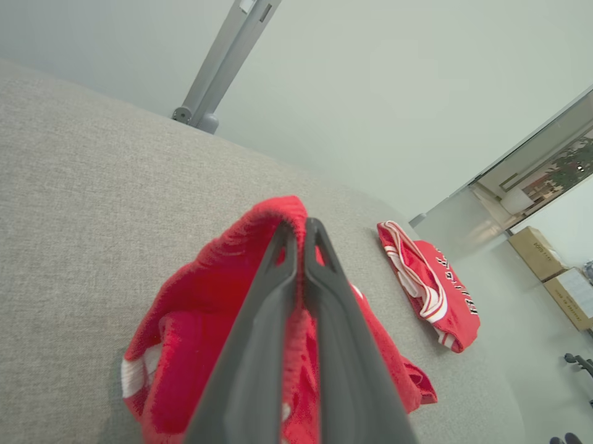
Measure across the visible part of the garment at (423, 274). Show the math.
True size: about 18.6 cm
Edges: (388, 220), (469, 344)
Size in the image = sqrt((469 - 388)^2 + (344 - 220)^2) = 148 px
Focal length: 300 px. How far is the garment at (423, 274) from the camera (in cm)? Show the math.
Depth = focal length * true size / size in the image = 300 * 18.6 / 148 = 37.7 cm
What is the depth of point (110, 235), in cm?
20.2
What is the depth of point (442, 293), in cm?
40.4
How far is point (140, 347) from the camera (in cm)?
15.8
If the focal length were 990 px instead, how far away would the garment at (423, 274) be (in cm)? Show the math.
Depth = focal length * true size / size in the image = 990 * 18.6 / 148 = 124.4 cm
